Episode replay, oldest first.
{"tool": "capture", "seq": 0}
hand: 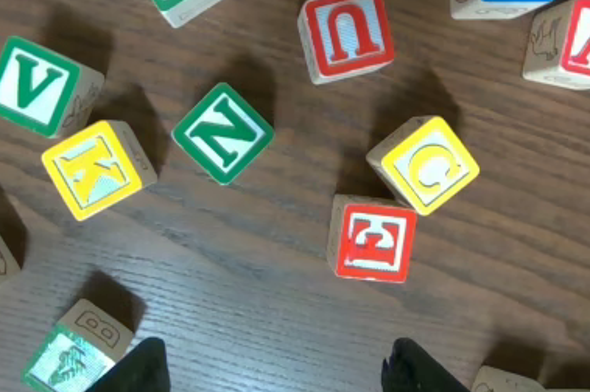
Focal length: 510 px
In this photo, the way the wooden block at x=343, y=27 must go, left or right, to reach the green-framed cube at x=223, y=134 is left.
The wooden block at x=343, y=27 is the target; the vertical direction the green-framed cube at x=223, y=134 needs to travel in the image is up.
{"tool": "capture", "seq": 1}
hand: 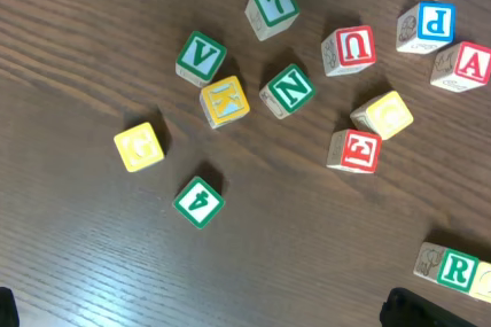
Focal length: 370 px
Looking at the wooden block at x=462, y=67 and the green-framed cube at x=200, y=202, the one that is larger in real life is the wooden block.
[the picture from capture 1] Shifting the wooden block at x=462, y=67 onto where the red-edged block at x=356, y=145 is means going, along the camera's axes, 8.8 centimeters left, 6.3 centimeters down and 0.4 centimeters back.
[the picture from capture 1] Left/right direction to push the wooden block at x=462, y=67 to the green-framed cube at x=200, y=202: left.
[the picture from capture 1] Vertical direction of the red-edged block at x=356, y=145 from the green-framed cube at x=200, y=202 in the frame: up
